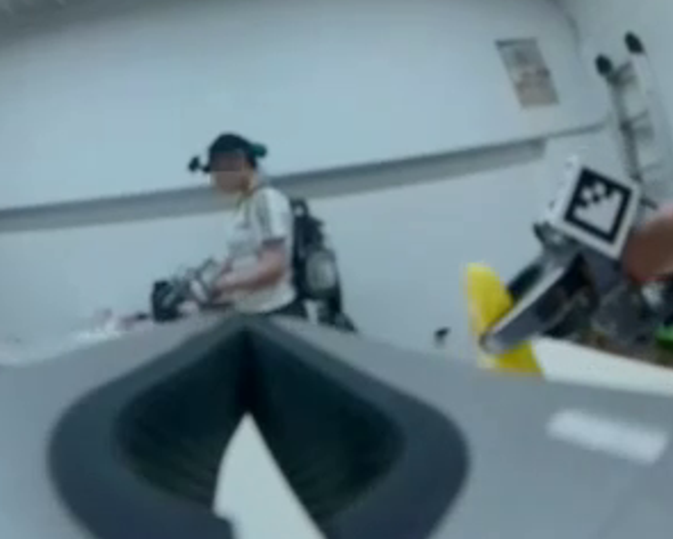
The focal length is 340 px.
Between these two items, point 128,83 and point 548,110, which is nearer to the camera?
point 128,83

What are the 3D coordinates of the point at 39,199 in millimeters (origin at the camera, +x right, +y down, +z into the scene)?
(-1814, -307, 1622)

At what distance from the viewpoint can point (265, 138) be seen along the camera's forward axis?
1.900 meters

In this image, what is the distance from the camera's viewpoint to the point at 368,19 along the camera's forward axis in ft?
6.534

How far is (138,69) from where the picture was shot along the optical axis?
1681 millimetres

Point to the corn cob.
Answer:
(496, 304)

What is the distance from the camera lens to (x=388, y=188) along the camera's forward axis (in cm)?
214.6

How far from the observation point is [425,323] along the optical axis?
2.248 meters

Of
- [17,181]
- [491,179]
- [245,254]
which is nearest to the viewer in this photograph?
[245,254]

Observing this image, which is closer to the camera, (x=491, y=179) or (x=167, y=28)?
(x=167, y=28)

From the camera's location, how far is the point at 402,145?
2.087 m

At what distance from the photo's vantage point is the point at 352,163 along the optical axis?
2.024 m

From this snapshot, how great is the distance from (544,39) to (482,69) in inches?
31.74

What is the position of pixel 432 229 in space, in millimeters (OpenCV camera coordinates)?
(604, -232, 2228)

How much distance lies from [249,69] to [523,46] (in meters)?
2.168

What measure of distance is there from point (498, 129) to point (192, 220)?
2114 mm

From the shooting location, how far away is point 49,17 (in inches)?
57.61

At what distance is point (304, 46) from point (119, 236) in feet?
5.604
